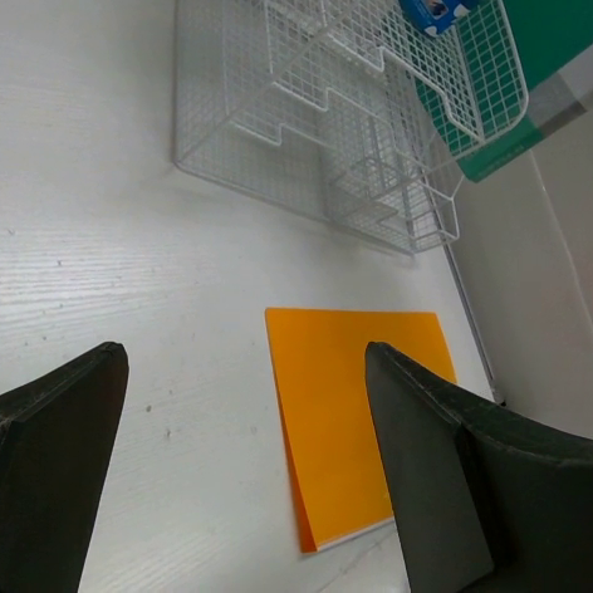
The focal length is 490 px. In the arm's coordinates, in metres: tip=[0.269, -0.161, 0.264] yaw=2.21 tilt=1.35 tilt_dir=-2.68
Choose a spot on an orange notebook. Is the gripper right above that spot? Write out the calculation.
Orange notebook: at (339, 486)
Spot straight below the gripper: (25, 439)
Error right in the image ≈ 0.307 m
Error up in the image ≈ -0.025 m
Image right, in the arm's axes = (cos(yaw), sin(yaw)) = (cos(2.21), sin(2.21)) = (-0.597, 0.803)
Image up, in the arm's axes = (-sin(yaw), cos(yaw)) = (-0.803, -0.597)
Move = error right * image right + error up * image up = 0.307 * (-0.597, 0.803) + (-0.025) * (-0.803, -0.597) = (-0.163, 0.261) m
New position = tip + move = (0.269, -0.161) + (-0.163, 0.261) = (0.106, 0.100) m
Distance to move = sqrt((-0.163)^2 + 0.261^2) = 0.308 m
Lined up (within 0.02 m)? 0.308 >= 0.02, so no
